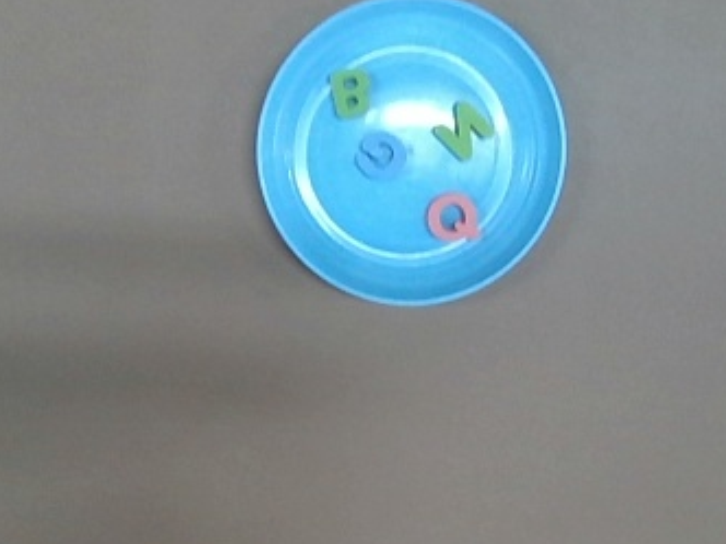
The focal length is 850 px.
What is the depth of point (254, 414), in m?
0.589
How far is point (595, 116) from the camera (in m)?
0.557
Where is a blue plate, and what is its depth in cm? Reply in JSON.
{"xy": [412, 154], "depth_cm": 55.7}
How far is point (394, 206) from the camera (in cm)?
56.2
